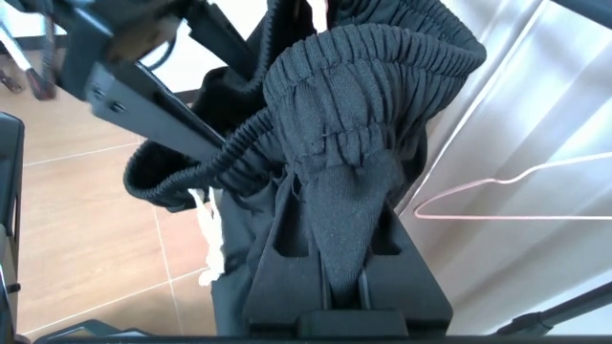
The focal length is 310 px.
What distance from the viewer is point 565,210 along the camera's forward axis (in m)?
0.588

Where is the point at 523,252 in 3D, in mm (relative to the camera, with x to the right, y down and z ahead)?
(502, 188, 695)

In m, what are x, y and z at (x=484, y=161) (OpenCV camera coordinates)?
(0.418, -0.020, 0.709)

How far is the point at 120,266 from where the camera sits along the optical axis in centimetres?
117.8

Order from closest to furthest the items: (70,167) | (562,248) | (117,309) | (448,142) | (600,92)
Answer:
1. (600,92)
2. (562,248)
3. (448,142)
4. (117,309)
5. (70,167)

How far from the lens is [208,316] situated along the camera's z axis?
1130 mm

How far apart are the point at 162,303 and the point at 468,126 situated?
1161 millimetres

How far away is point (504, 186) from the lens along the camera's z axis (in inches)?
26.95

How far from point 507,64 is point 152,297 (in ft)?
4.242

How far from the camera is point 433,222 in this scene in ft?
3.006

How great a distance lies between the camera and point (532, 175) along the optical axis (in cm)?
62.2

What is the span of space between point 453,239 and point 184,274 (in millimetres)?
986

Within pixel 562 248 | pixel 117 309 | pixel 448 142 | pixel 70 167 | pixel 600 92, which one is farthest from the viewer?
pixel 70 167

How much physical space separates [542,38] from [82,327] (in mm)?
1272

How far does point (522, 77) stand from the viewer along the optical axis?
22.73 inches

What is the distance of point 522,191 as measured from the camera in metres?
0.652

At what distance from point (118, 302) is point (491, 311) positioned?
122.3 cm

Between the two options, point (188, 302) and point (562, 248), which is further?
point (188, 302)

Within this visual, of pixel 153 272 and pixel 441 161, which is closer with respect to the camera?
pixel 441 161

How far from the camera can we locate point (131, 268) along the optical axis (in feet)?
3.877

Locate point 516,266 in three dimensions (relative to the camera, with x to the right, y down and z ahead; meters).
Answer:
(0.505, 0.227, 0.722)

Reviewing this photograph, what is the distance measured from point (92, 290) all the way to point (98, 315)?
0.325ft
